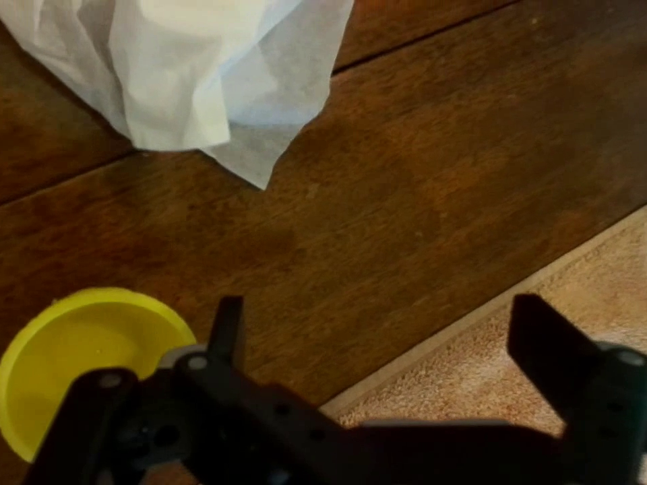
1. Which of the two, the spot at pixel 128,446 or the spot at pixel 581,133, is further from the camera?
spot at pixel 581,133
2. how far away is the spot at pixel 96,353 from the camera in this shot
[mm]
172
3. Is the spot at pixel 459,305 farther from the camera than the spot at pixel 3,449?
yes
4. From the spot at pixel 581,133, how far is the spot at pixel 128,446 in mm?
290
